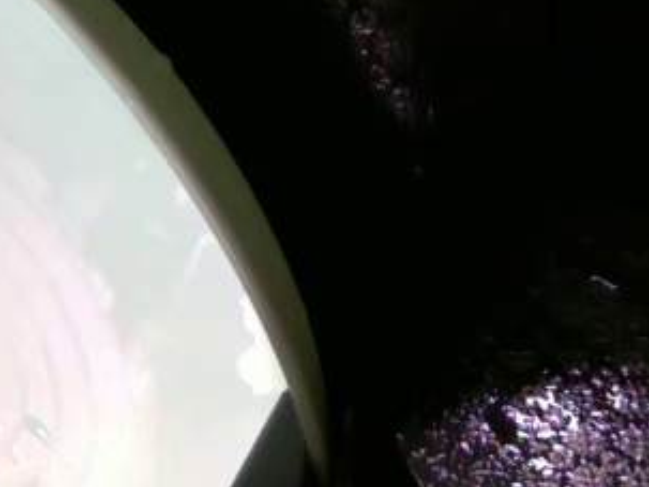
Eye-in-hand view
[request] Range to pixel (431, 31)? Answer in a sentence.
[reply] Measured from the camera, pixel (431, 31) is 7.3 centimeters away.
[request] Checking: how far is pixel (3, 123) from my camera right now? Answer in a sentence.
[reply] Pixel (3, 123) has a depth from the camera of 9.3 centimeters.
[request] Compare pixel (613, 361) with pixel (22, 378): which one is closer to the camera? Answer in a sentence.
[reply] The nearer to the camera, of pixel (613, 361) and pixel (22, 378), is pixel (613, 361).
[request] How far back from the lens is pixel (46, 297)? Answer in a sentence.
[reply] The distance from the camera to pixel (46, 297) is 10.5 centimeters.
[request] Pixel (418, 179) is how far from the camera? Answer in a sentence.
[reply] Pixel (418, 179) has a depth from the camera of 8.2 centimeters.
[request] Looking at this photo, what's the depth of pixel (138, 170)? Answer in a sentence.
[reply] Along the camera's viewing axis, pixel (138, 170) is 8.9 centimeters out.
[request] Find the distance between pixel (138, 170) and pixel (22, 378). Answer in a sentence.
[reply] In the real scene, pixel (138, 170) and pixel (22, 378) are separated by 4.8 centimeters, point to point.
